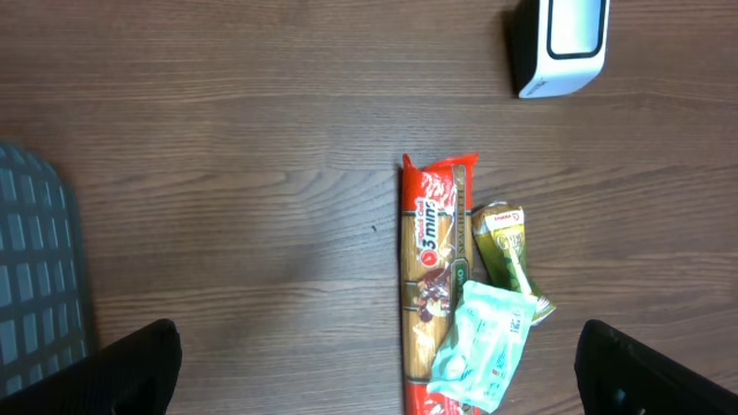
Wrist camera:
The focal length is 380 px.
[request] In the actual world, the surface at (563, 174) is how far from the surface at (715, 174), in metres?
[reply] About 0.242 m.
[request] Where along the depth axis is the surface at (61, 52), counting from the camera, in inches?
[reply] About 15.5 in.
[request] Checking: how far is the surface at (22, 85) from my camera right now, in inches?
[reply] About 15.2 in.
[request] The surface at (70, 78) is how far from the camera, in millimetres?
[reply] About 393 mm.
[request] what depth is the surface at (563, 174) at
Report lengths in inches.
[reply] About 19.0 in.
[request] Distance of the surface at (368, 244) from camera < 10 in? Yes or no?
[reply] No.
